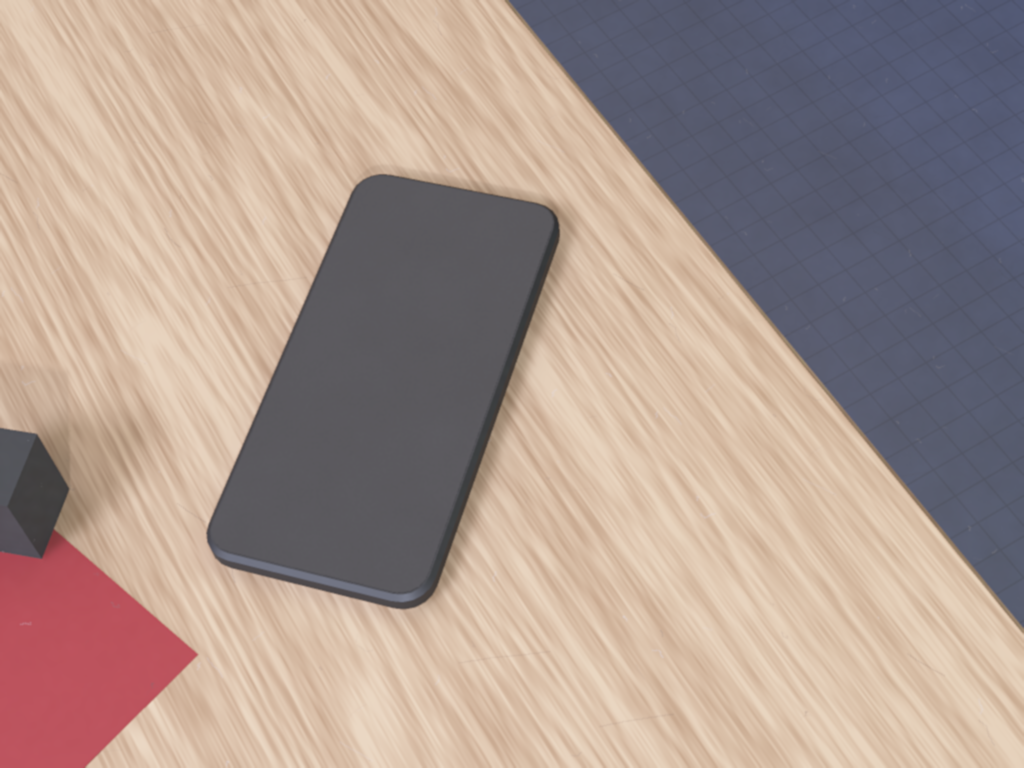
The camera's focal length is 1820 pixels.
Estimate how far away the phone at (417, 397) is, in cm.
56.9
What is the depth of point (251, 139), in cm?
61.0
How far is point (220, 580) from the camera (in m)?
0.522
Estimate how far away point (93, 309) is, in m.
0.577
